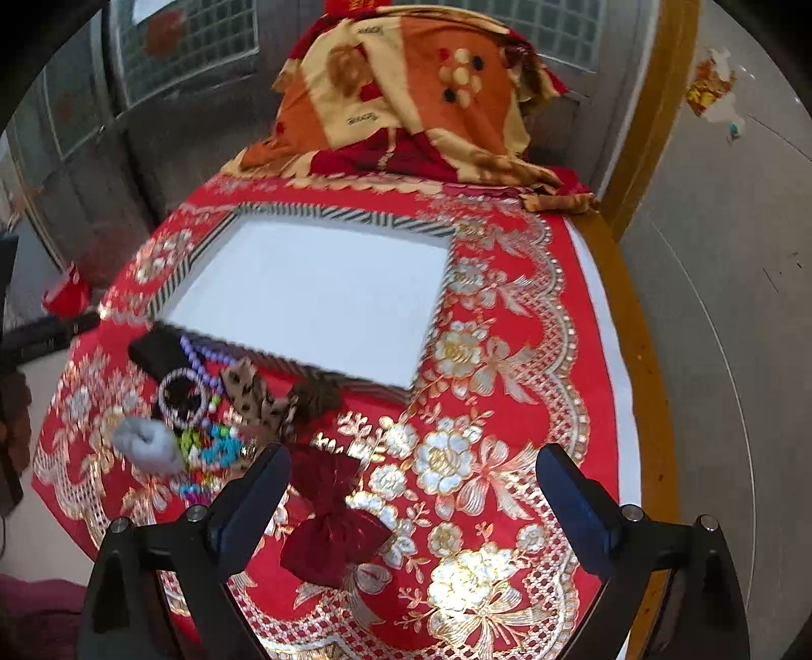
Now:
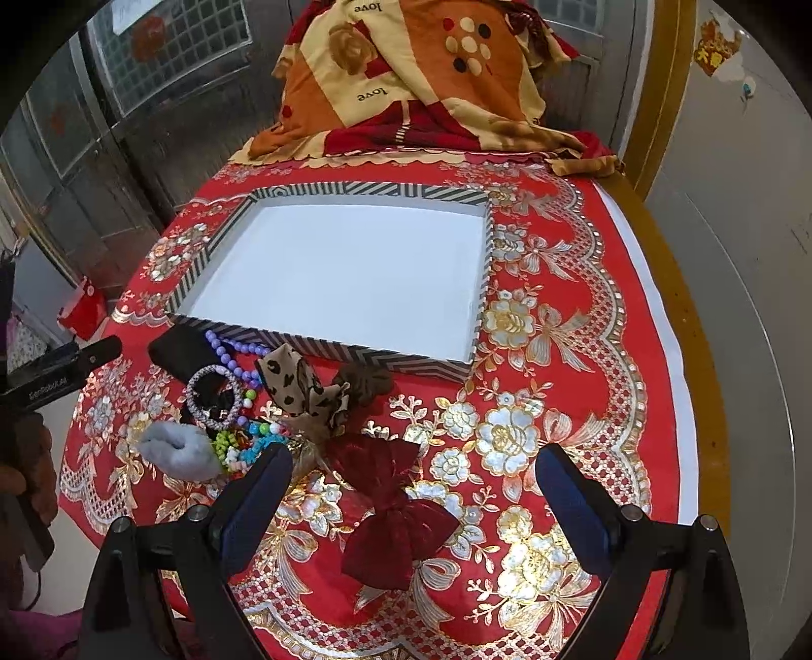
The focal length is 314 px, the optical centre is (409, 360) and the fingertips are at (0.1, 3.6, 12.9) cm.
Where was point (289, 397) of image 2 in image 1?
[246, 405]
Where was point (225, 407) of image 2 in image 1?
[192, 409]
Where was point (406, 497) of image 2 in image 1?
[345, 505]
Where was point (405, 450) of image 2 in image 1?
[347, 463]
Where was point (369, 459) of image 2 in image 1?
[314, 467]
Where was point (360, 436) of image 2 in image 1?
[308, 447]
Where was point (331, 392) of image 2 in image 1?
[281, 404]
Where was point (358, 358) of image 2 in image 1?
[311, 376]
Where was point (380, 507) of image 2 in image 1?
[321, 512]
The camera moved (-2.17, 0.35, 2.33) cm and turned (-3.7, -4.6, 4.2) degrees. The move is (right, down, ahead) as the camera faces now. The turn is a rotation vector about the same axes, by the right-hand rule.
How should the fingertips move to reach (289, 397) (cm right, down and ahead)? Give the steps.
In image 1: (246, 405)
Lens distortion: too large to triangulate
Estimated depth ≈ 18.2 cm
Right of the camera ≈ -7.3 cm
Down from the camera ≈ 2.3 cm
Offset = (right, down, depth) - fingertips = (-7.3, 2.3, 18.2) - (0.1, 3.6, 12.9) = (-7.4, -1.3, 5.3) cm
Between the fingers? no
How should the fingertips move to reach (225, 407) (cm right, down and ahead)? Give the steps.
In image 1: (192, 409)
Lens distortion: too large to triangulate
Estimated depth ≈ 23.7 cm
Right of the camera ≈ -16.0 cm
Down from the camera ≈ 4.1 cm
Offset = (right, down, depth) - fingertips = (-16.0, 4.1, 23.7) - (0.1, 3.6, 12.9) = (-16.1, 0.5, 10.8) cm
Between the fingers? no
